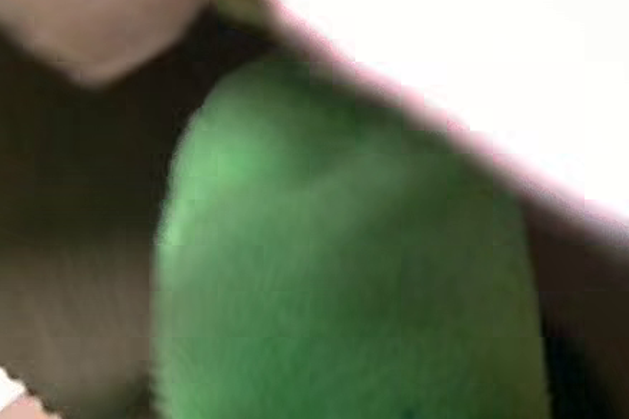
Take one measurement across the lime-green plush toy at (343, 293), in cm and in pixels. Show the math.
Physical span ~ 4.8 cm
Opposite edges: (153, 307), (533, 281)
Span in pixels = sqrt((533 - 153)**2 + (307 - 281)**2) = 381 px
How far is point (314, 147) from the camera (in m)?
0.068
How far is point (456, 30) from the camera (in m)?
0.088
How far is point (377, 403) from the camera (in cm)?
6.0
